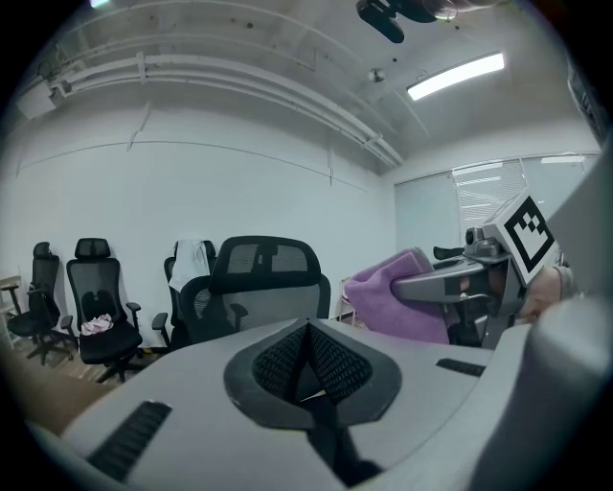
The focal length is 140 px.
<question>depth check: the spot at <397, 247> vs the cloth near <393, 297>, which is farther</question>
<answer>The spot at <397, 247> is further.</answer>
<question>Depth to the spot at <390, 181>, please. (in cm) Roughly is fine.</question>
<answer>About 240 centimetres.</answer>
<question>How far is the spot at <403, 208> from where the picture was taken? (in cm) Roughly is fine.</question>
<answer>Maybe 222 centimetres.</answer>
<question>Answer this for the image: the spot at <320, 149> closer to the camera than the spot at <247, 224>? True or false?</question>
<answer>False.</answer>
